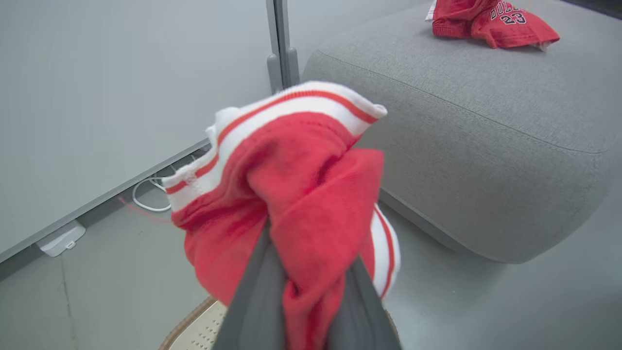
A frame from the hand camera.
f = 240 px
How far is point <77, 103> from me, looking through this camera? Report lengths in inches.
roughly 18.1 in
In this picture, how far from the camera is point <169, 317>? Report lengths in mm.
roughly 462 mm
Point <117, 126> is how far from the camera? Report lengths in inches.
roughly 21.0 in
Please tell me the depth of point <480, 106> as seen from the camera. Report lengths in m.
roughly 0.325 m
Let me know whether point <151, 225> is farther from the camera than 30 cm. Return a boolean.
true
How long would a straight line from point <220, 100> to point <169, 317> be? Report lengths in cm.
roughly 54.3 cm
